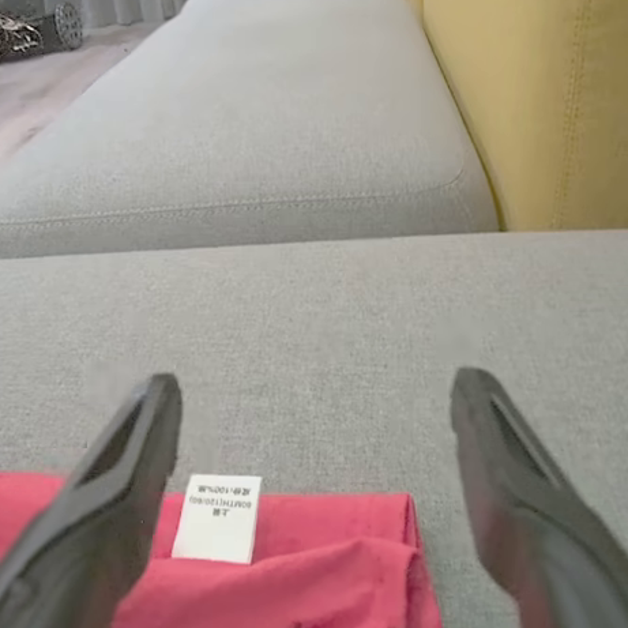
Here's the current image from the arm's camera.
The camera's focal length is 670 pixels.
Question: How far should the jaws open to grab the care label, in metres?
Answer: 0.025 m.

